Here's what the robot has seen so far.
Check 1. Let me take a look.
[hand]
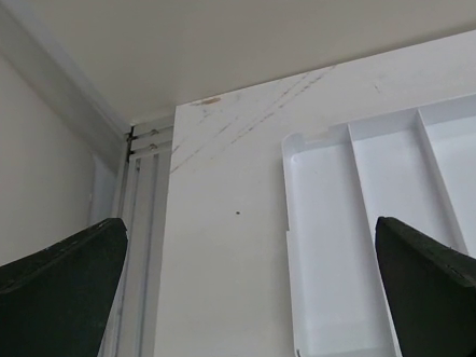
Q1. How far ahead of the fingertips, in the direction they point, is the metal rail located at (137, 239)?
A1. 201 mm or so.

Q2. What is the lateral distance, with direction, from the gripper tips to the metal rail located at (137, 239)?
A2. From here, 156 mm left.

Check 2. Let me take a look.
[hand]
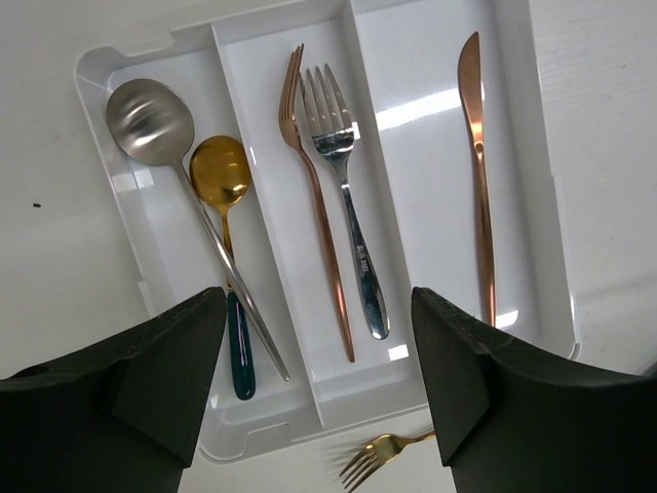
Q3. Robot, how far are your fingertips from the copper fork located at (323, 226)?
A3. Something like 127 mm.

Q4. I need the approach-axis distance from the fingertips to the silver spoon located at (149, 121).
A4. The silver spoon located at (149, 121): 127 mm.

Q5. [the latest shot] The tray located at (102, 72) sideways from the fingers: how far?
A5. Probably 127 mm left.

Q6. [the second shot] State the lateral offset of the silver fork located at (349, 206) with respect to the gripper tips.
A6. 18 mm right, roughly.

